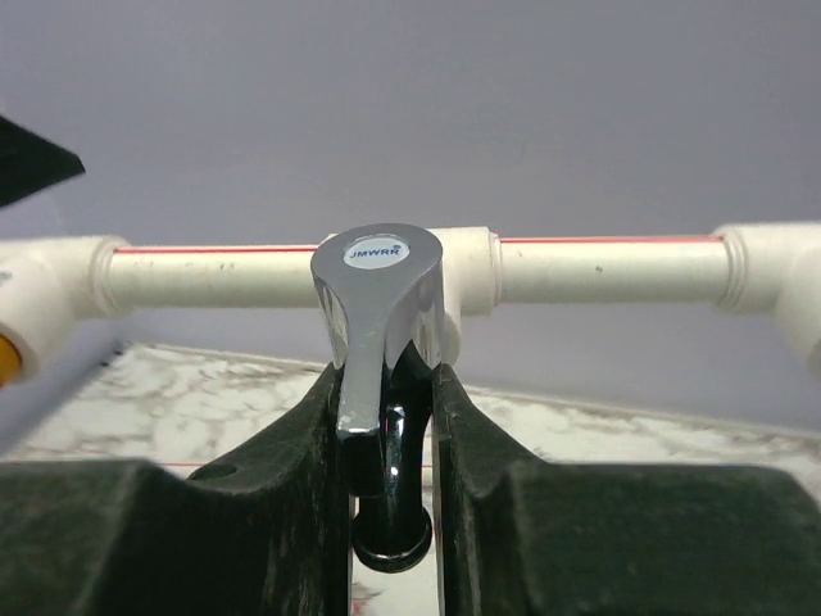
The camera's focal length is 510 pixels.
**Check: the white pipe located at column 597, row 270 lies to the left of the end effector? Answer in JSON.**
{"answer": false}

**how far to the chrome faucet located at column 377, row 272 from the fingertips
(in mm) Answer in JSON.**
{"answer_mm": 32}

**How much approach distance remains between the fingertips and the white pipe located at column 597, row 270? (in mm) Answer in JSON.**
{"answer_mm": 35}

